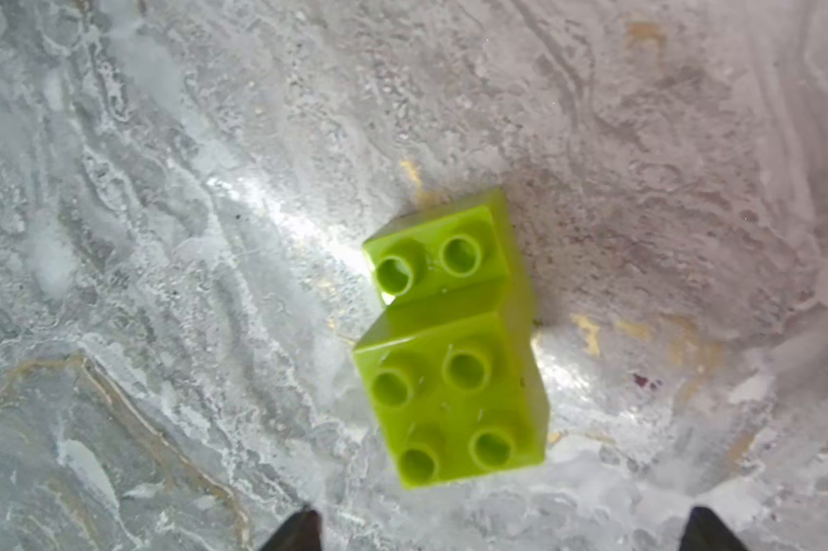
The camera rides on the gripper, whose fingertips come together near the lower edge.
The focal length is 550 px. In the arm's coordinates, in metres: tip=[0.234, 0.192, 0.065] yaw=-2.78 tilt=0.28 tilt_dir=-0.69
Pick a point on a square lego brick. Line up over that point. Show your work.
Square lego brick: pixel (445, 359)
Where the gripper would land: (506, 482)
Gap right in the picture ~ -0.012 m
Gap up in the picture ~ 0.024 m
Picture right, in the arm's axes = (cos(yaw), sin(yaw)) = (cos(-2.78), sin(-2.78)) = (-0.935, -0.354)
Picture up, in the arm's axes = (-sin(yaw), cos(yaw)) = (0.354, -0.935)
Move = gap right * picture right + gap up * picture up = -0.012 * (-0.935, -0.354) + 0.024 * (0.354, -0.935) = (0.020, -0.018) m
Target = tip + move = (0.234, 0.192) + (0.020, -0.018) = (0.254, 0.174) m
Length of the move = sqrt(0.020**2 + (-0.018)**2) = 0.027 m
Lined up to begin with (within 0.02 m)? 0.027 >= 0.02, so no
